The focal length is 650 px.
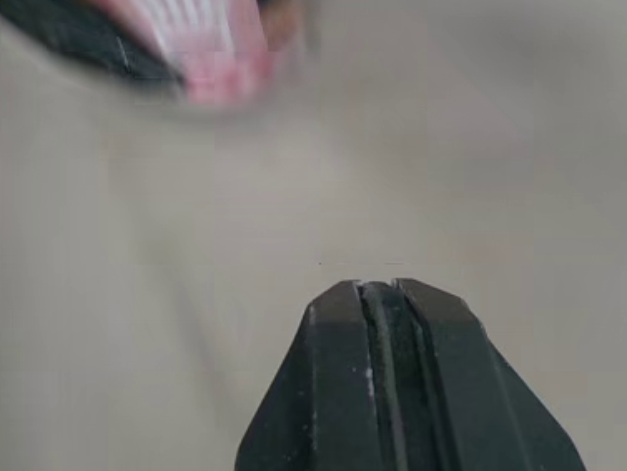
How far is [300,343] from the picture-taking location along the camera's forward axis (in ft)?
0.25

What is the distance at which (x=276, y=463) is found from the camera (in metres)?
0.06

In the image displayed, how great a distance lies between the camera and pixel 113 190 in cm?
20.3

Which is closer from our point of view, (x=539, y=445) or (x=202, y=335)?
(x=539, y=445)

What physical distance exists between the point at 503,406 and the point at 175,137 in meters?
0.16

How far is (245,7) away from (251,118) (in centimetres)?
3.8

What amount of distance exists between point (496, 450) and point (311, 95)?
0.535 feet

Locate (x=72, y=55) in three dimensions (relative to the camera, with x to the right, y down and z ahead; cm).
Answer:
(-7.1, -5.3, 19.1)

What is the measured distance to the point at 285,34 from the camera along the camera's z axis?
0.661ft

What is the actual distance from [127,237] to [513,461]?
157mm

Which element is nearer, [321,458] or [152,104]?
[321,458]

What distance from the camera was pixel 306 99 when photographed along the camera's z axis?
20.9cm

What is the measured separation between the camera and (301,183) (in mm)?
197

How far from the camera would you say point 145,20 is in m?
0.17

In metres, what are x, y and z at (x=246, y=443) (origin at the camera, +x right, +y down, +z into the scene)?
(-0.007, 0.021, 0.066)

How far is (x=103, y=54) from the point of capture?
185 mm

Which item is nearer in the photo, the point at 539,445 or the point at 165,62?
the point at 539,445

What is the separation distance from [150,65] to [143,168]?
34 mm

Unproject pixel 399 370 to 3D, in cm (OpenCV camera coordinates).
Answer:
(0.9, 1.5, 7.0)

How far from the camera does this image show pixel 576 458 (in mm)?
64
